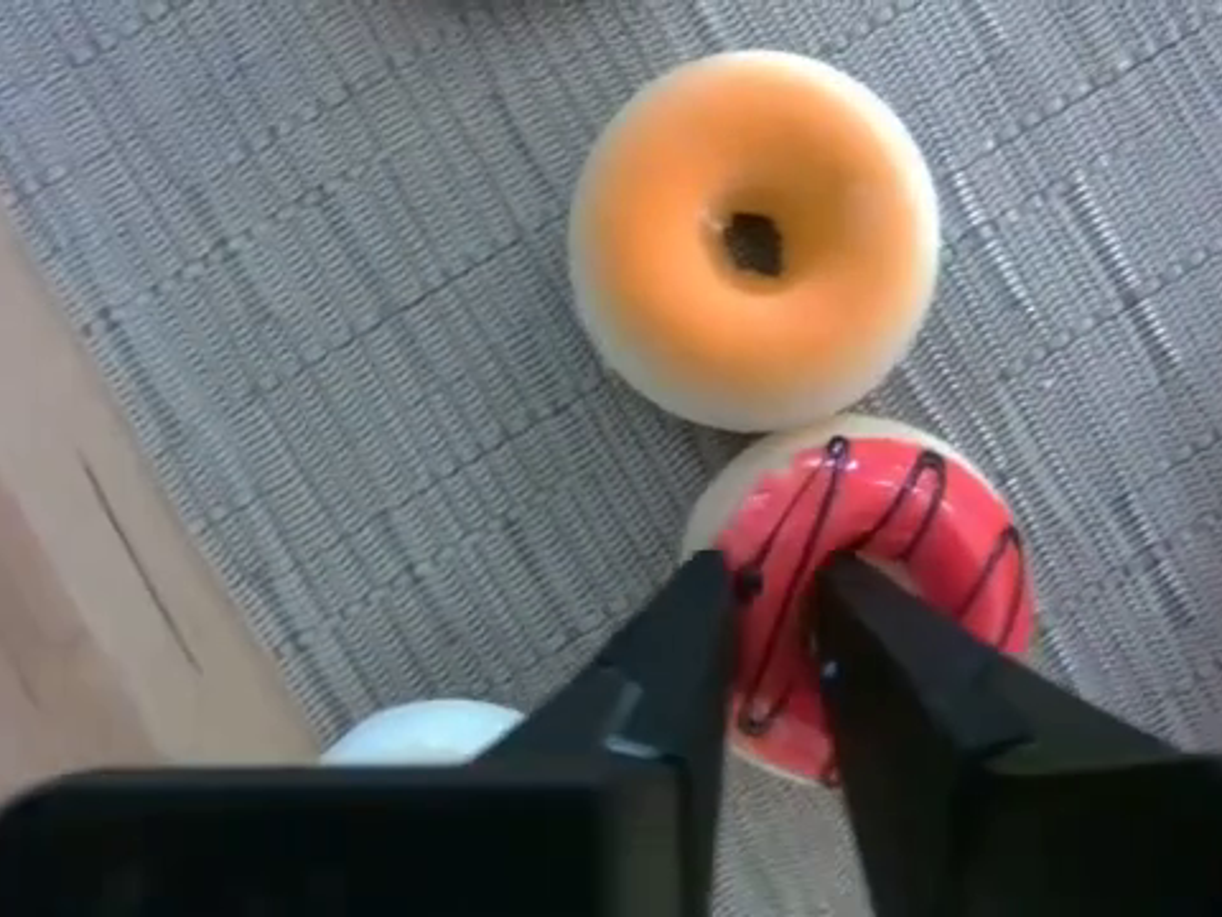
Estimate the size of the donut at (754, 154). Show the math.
Physical span: about 4.3 cm
Edge pixels: (753, 52), (753, 429)
Span in pixels = 429 - 52 = 377 px
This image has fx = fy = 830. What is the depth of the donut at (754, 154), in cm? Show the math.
Distance from the camera = focal length * physical span / span in pixels = 830 * 4.3 / 377 = 9.5 cm
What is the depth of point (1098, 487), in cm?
11.9
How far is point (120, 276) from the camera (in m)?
0.115
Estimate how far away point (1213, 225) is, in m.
0.118
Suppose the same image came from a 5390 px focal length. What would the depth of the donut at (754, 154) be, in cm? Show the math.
Distance from the camera = focal length * physical span / span in pixels = 5390 * 4.3 / 377 = 61.5 cm
